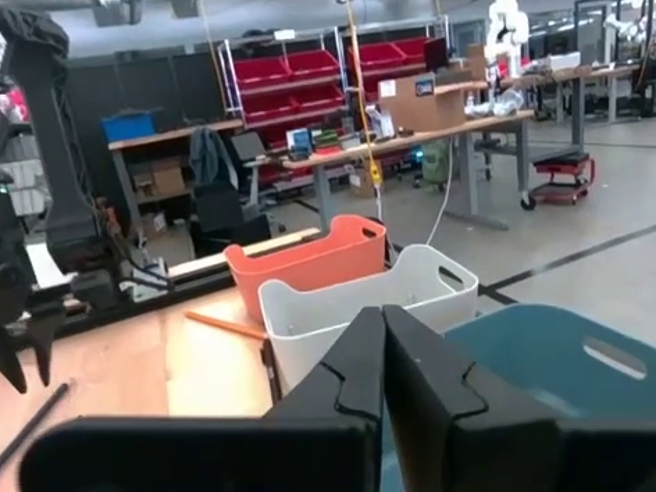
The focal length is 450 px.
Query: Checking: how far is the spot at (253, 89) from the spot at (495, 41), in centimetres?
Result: Straight line: 205cm.
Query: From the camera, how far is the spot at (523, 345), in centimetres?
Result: Maybe 36cm.
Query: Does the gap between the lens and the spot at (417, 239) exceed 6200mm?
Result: No
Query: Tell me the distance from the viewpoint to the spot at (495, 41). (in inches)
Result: 125in.
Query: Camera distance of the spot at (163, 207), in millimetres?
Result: Somewhere near 4038mm.
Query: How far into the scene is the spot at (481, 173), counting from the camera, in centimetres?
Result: Approximately 418cm.
